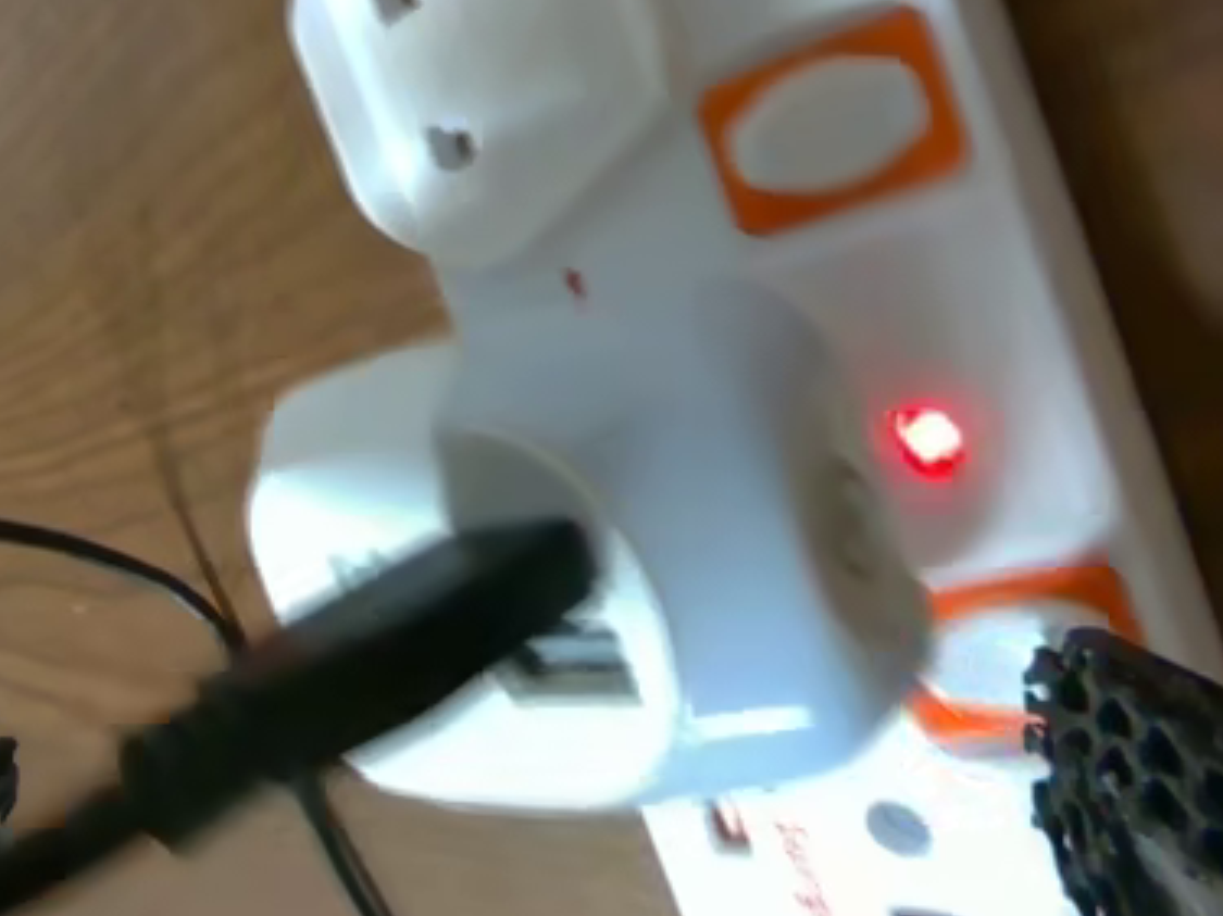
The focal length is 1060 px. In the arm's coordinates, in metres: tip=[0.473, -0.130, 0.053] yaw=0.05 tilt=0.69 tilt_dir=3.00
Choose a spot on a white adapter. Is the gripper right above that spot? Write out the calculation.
White adapter: pixel (647, 568)
Where the gripper would land: (501, 729)
Gap right in the image ≈ 0.015 m
Gap up in the image ≈ 0.022 m
Image right, in the arm's axes = (cos(yaw), sin(yaw)) = (cos(0.05), sin(0.05)) = (0.999, 0.050)
Image up, in the arm's axes = (-sin(yaw), cos(yaw)) = (-0.050, 0.999)
Move = gap right × image right + gap up × image up = 0.015 × (0.999, 0.050) + 0.022 × (-0.050, 0.999) = (0.014, 0.023) m
Goal = tip + move = (0.473, -0.130) + (0.014, 0.023) = (0.487, -0.107) m
Length of the move = √(0.014² + 0.023²) = 0.027 m
Lined up (within 0.02 m)? 0.027 ≥ 0.02, so no
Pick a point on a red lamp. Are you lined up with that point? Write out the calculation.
Red lamp: pixel (924, 438)
Where the gripper would land: (501, 729)
Gap right in the image ≈ 0.025 m
Gap up in the image ≈ 0.026 m
Image right, in the arm's axes = (cos(yaw), sin(yaw)) = (cos(0.05), sin(0.05)) = (0.999, 0.050)
Image up, in the arm's axes = (-sin(yaw), cos(yaw)) = (-0.050, 0.999)
Move = gap right × image right + gap up × image up = 0.025 × (0.999, 0.050) + 0.026 × (-0.050, 0.999) = (0.024, 0.027) m
Goal = tip + move = (0.473, -0.130) + (0.024, 0.027) = (0.497, -0.103) m
Length of the move = √(0.024² + 0.027²) = 0.036 m
Lined up (within 0.02 m)? 0.036 ≥ 0.02, so no
